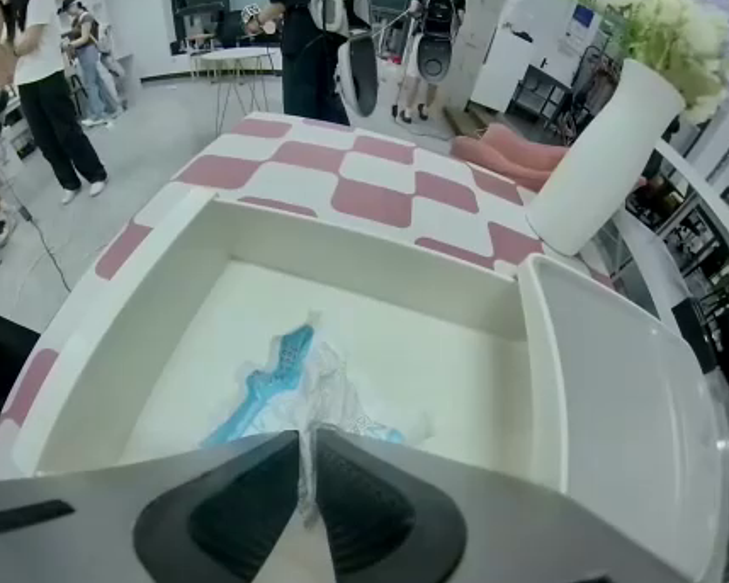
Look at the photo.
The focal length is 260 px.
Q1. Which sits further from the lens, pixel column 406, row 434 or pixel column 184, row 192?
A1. pixel column 184, row 192

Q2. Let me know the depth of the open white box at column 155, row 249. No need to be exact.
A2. ~10 cm

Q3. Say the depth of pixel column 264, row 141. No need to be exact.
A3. ~30 cm

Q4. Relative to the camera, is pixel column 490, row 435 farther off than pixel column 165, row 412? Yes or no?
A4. yes

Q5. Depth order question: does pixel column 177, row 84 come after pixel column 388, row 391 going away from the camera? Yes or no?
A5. yes

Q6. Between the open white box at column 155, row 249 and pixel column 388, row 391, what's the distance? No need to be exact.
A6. ~15 cm

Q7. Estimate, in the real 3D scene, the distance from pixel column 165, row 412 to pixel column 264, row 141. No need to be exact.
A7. ~34 cm

